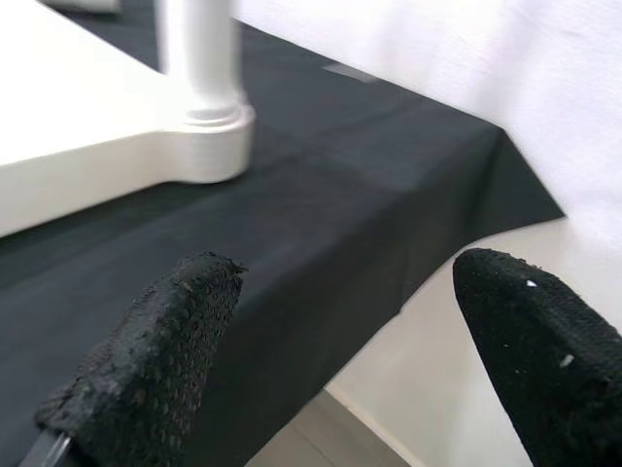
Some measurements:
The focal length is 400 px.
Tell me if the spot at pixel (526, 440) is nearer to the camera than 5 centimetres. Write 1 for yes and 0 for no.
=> 0
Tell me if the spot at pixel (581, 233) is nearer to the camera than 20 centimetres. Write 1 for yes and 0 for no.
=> 0
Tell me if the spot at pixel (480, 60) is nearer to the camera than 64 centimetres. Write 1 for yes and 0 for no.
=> 1
